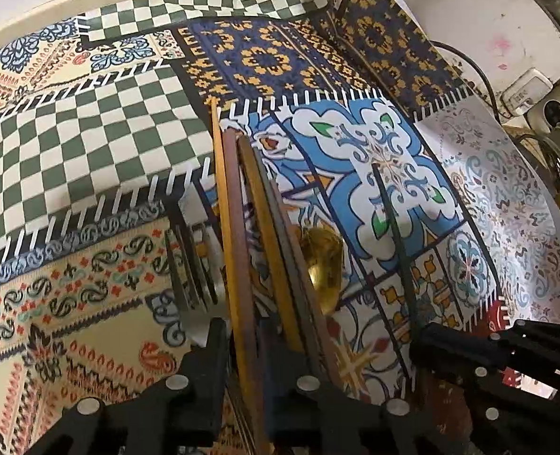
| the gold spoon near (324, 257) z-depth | 14.6 centimetres. |
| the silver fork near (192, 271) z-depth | 13.4 centimetres. |
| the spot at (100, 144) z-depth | 14.3 centimetres. |
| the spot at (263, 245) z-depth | 14.0 centimetres. |
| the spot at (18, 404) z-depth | 7.8 centimetres. |
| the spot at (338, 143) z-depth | 19.4 centimetres. |
